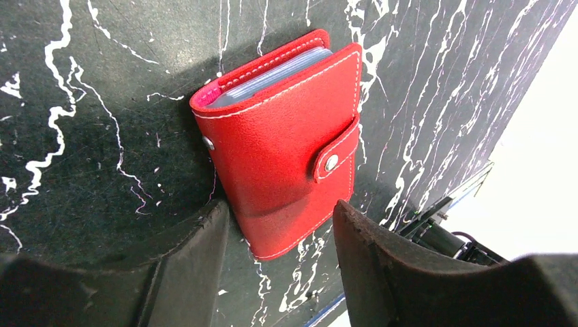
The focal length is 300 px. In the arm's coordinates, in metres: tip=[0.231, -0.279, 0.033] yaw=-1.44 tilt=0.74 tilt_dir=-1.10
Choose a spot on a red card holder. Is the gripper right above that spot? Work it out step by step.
Red card holder: pixel (279, 137)
Where the gripper would land: (279, 201)
Error right in the picture ≈ -0.003 m
Error up in the picture ≈ 0.041 m
Picture right, in the arm's axes = (cos(yaw), sin(yaw)) = (cos(-1.44), sin(-1.44)) = (0.130, -0.991)
Picture up, in the arm's axes = (-sin(yaw), cos(yaw)) = (0.991, 0.130)
Move = error right * picture right + error up * picture up = -0.003 * (0.130, -0.991) + 0.041 * (0.991, 0.130) = (0.040, 0.008) m
Target = tip + move = (0.231, -0.279) + (0.040, 0.008) = (0.271, -0.271) m
Length of the move = sqrt(0.040^2 + 0.008^2) = 0.041 m
Lined up (within 0.02 m)? 0.041 >= 0.02, so no
